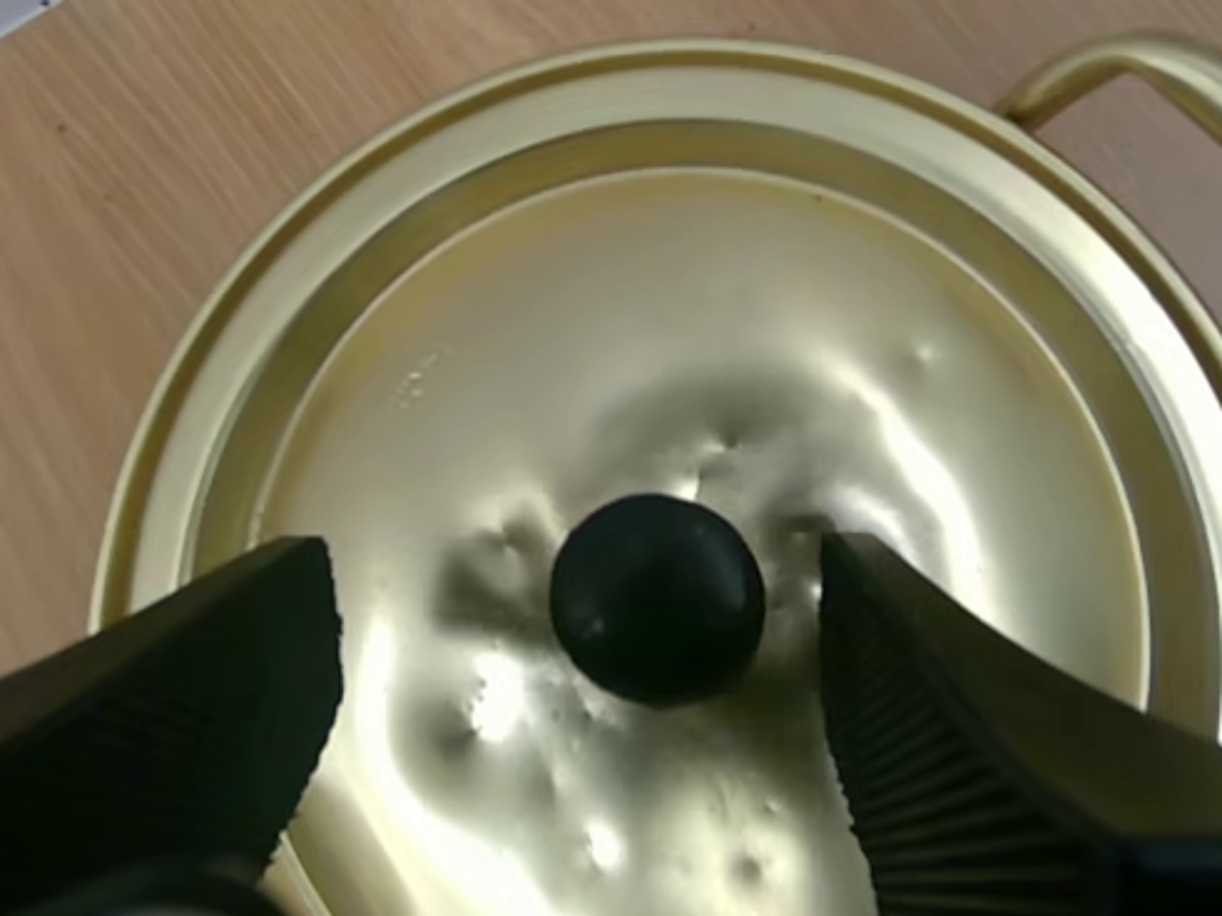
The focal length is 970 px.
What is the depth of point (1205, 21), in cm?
22.4
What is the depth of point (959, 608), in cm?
9.8
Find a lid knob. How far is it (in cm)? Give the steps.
Pixel: (658, 598)
Endpoints: (550, 575), (763, 625)
Apparent size = sqrt((763 - 550)**2 + (625 - 575)**2) = 219 px
Physical size ~ 2.6 cm
Distance = focal length * physical size / apparent size = 970 * 2.6 / 219 = 11.5 cm
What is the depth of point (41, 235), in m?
0.233
